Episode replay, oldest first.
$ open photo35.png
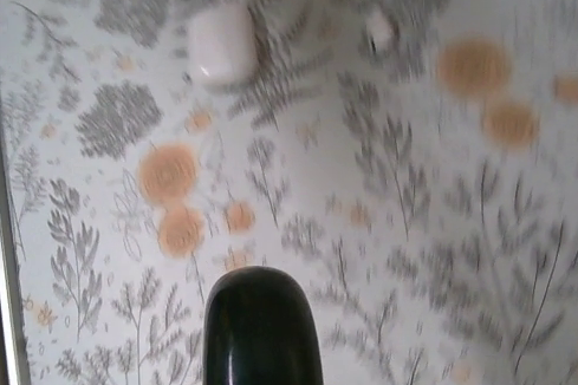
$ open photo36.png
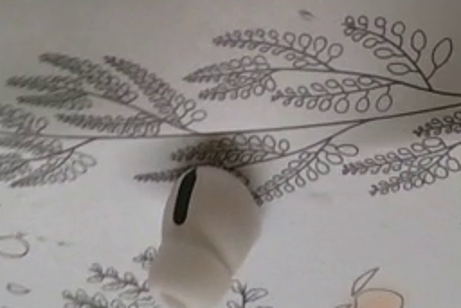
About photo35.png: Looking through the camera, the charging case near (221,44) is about 30 cm away.
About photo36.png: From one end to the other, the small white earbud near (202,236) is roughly 2 cm.
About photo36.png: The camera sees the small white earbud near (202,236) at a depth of 11 cm.
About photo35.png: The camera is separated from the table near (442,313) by 24 cm.
